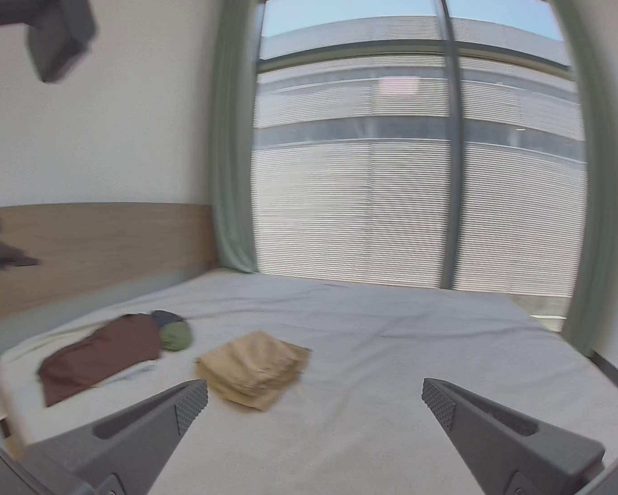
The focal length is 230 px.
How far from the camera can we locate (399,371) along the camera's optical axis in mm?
540

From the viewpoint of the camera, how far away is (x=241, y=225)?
63.08 inches

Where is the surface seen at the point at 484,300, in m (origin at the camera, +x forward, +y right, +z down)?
(1.069, 0.964, 0.274)

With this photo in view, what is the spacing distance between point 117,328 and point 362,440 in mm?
755

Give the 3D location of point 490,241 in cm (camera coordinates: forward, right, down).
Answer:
(122.7, 113.1, -5.7)

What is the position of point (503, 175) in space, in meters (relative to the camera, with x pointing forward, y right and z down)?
(1.159, 1.202, -0.468)

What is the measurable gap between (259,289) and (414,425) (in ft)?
3.32

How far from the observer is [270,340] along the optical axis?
642mm

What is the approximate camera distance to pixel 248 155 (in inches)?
60.55

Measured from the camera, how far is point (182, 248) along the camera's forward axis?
138.5cm

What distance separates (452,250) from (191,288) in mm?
1538

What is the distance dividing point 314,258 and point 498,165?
4.445 ft

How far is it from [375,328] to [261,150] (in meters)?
1.44

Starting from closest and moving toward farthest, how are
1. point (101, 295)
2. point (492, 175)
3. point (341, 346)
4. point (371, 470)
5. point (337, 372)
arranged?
point (371, 470) < point (337, 372) < point (341, 346) < point (101, 295) < point (492, 175)

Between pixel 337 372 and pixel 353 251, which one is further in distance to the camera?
pixel 353 251

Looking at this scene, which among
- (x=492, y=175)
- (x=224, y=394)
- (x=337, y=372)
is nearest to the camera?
(x=224, y=394)

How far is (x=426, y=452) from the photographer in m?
0.29

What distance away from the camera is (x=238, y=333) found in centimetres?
74.7

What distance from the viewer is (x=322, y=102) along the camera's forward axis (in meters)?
1.51

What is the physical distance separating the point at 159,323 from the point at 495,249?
70.17 inches

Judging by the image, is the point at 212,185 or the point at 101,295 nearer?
the point at 101,295

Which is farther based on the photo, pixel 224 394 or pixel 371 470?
pixel 224 394

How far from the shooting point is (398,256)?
4.870 feet
